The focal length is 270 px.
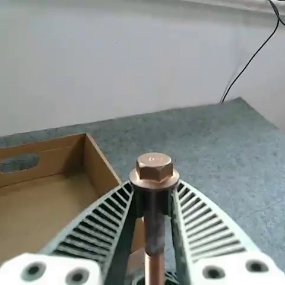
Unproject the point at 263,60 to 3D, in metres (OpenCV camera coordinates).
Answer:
(0.329, -0.224, 0.712)

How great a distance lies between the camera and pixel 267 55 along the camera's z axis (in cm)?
70.7

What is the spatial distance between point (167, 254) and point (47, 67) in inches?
12.51

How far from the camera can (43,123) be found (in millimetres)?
471

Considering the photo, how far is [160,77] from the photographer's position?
21.69 inches

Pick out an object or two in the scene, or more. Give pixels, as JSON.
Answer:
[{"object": "black cable", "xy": [256, 53]}]

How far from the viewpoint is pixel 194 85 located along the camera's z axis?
0.62 meters

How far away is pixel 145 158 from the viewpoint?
116 mm

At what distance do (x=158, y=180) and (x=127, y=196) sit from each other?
0.58 inches

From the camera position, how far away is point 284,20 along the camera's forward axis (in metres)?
0.64

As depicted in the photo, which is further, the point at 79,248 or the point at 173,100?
the point at 173,100

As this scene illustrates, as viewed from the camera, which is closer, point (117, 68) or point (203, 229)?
point (203, 229)

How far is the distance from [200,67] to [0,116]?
0.41 m

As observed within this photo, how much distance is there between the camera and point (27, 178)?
37.7 centimetres

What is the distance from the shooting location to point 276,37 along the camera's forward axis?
2.237 feet

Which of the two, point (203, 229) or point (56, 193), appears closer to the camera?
point (203, 229)

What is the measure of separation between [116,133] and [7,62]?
20.9cm

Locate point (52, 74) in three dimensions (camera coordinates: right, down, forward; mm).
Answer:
(-140, -106, 427)
